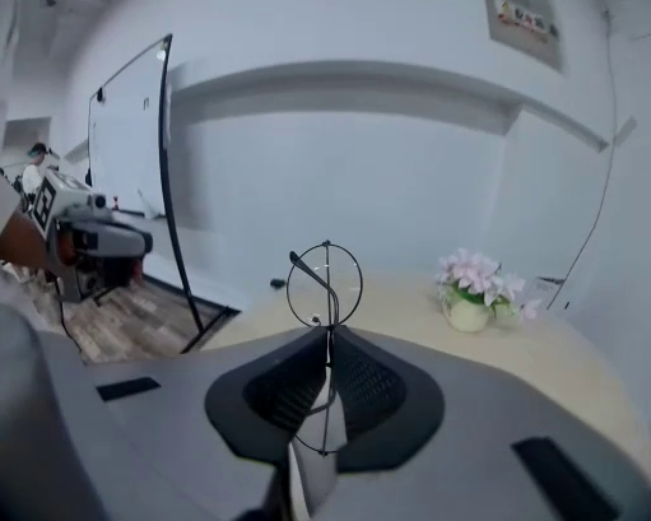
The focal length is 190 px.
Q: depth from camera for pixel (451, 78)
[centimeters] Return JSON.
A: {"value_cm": 43.8}
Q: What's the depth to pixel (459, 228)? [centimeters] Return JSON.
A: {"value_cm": 78.7}
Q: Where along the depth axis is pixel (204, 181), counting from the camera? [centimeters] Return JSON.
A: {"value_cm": 94.7}
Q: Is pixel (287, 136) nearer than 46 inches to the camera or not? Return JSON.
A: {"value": true}
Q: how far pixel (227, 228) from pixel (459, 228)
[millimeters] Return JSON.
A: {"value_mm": 1235}
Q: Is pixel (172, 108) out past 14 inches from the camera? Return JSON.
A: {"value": true}
